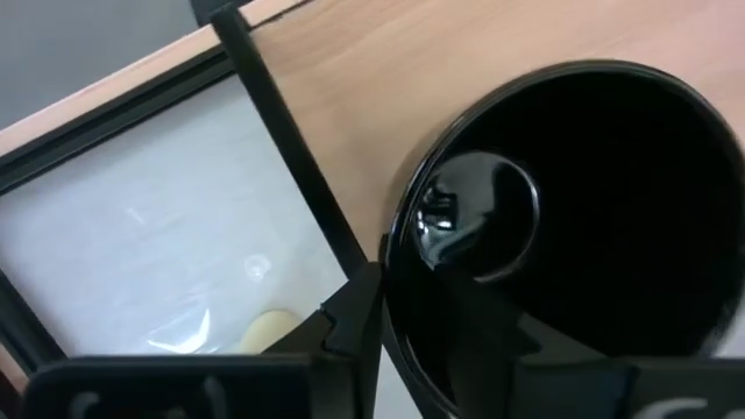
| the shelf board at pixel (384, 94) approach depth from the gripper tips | 9.7 centimeters |
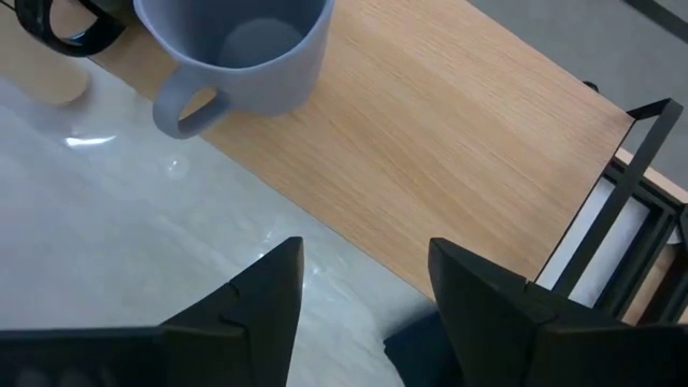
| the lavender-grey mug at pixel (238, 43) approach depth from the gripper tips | 16.3 centimeters |
